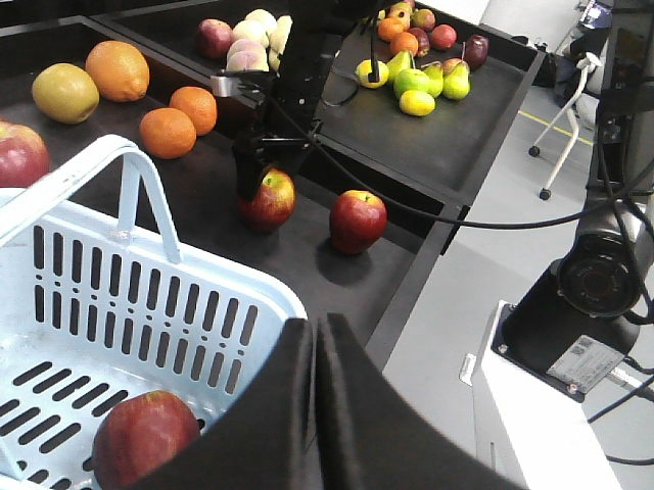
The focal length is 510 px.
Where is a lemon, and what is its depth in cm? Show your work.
Location: (64, 92)
Edges: (45, 113), (86, 73)
Apparent span = √((86 − 45)² + (113 − 73)²) = 57 px
True span ≈ 7.9 cm
Depth = focal length × true span / apparent span = 510 × 7.9 / 57 = 70.7 cm
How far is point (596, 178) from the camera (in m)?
0.439
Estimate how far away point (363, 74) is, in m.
1.167
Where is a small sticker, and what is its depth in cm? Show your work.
Location: (589, 359)
Edges: (569, 348), (600, 379)
Apparent span = √((600 − 569)² + (379 − 348)²) = 44 px
True span ≈ 4.0 cm
Depth = focal length × true span / apparent span = 510 × 4.0 / 44 = 46.4 cm
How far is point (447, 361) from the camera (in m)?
1.631
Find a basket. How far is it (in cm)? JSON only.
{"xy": [119, 311], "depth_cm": 44.3}
